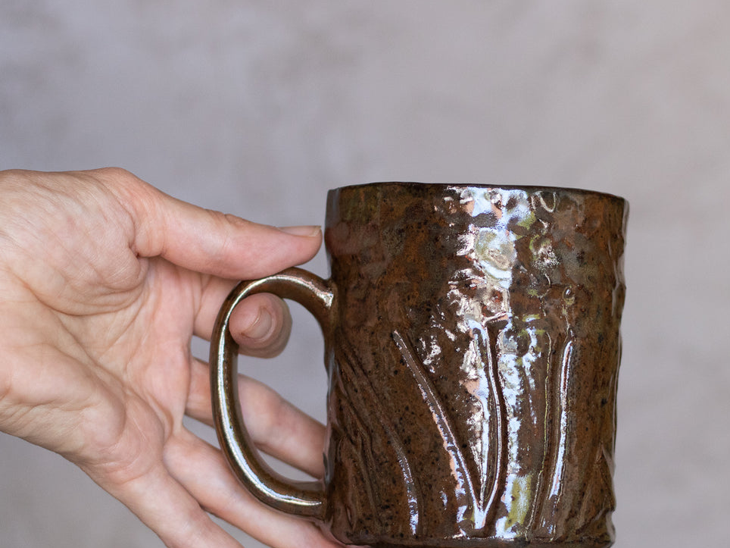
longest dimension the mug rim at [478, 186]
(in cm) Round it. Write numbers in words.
Eight centimetres.
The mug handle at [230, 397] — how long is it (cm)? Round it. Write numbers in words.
Seven centimetres.
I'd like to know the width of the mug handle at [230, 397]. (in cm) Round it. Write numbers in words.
Four centimetres.
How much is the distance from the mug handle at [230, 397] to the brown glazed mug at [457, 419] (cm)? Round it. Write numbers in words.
Nine centimetres.
